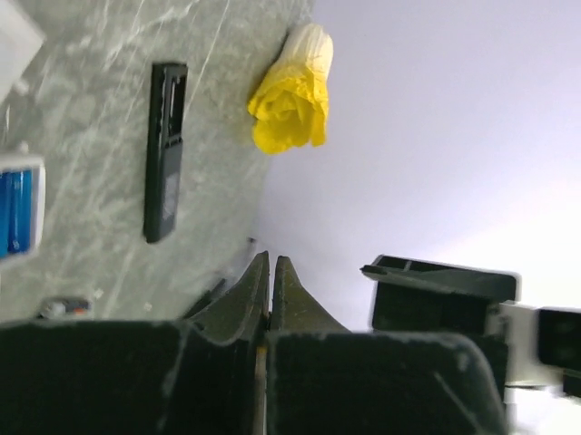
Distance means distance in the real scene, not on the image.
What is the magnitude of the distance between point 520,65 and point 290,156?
470mm

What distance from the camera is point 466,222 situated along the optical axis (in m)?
0.744

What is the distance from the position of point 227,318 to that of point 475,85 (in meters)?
0.760

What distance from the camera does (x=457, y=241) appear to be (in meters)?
0.756

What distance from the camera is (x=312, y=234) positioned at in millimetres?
813

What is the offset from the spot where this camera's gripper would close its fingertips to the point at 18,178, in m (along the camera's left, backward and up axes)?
(0.115, -0.008, 0.036)

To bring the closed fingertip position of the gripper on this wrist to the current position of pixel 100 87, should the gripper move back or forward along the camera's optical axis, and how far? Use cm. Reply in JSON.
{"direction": "forward", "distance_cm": 5.7}

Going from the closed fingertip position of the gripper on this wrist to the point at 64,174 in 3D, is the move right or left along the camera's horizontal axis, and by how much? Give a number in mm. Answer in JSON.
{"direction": "left", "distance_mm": 123}

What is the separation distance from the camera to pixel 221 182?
0.480 m

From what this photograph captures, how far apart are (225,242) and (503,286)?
0.440 metres

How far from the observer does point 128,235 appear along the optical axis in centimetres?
29.2

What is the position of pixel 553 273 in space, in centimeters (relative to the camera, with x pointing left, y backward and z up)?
(-54.9, -73.1, -11.1)

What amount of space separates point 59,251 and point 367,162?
629mm

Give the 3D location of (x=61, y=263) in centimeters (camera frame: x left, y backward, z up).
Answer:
(14.5, -22.4, -2.8)

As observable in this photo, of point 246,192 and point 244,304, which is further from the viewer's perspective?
point 246,192

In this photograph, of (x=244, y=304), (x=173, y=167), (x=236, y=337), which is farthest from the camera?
(x=173, y=167)

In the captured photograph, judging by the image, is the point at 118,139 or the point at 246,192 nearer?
the point at 118,139

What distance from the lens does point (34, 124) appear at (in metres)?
0.173

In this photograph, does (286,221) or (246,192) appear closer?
(246,192)

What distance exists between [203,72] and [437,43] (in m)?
0.542

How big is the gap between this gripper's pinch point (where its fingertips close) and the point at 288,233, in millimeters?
675

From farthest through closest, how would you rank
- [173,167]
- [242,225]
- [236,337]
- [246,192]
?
[242,225], [246,192], [173,167], [236,337]

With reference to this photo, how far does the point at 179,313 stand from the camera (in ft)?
1.610

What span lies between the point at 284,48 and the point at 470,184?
1.518 feet

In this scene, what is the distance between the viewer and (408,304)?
11.00 inches

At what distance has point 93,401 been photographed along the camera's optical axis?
30mm

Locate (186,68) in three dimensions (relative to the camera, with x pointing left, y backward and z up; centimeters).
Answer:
(7.9, -27.3, 11.7)
